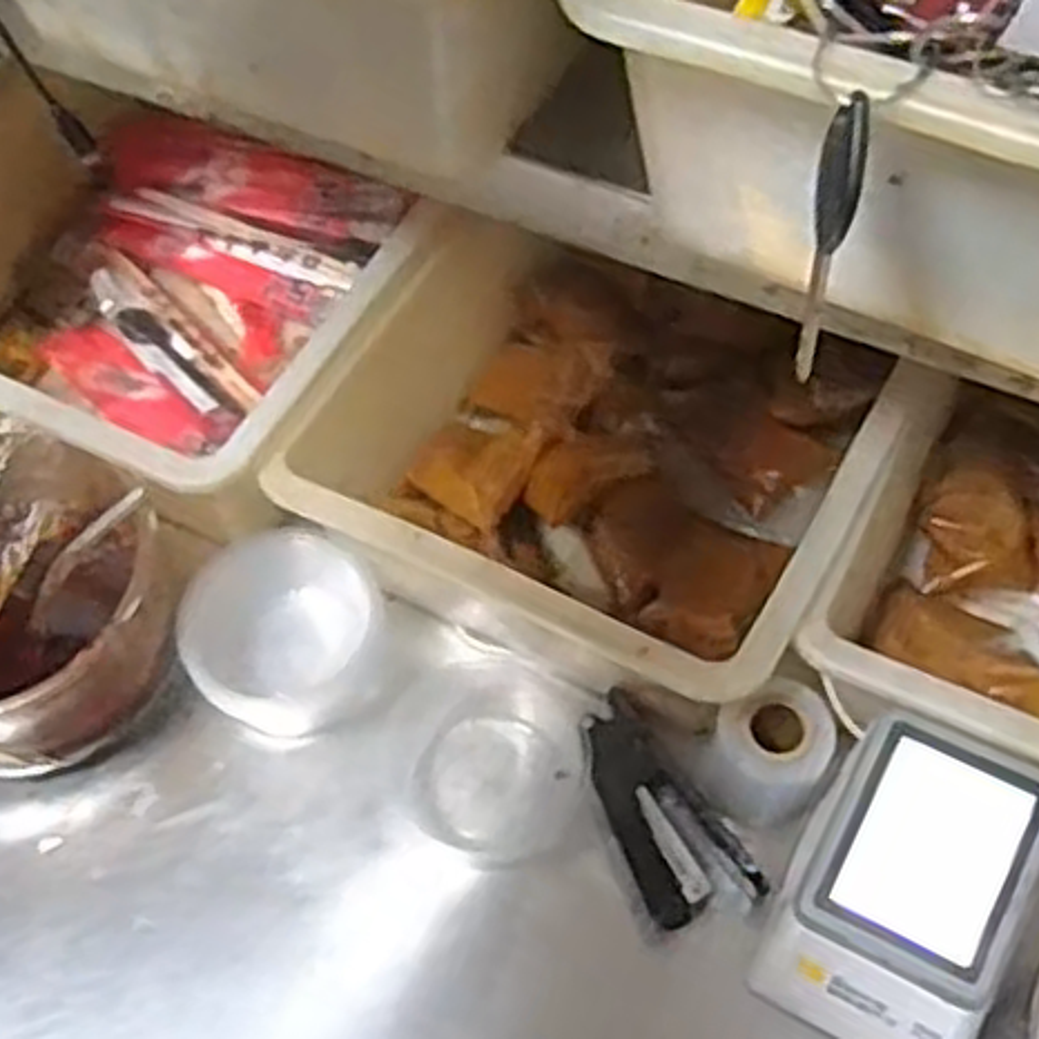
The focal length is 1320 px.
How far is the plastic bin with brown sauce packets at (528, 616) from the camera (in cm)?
71.9
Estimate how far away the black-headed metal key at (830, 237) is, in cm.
36.8
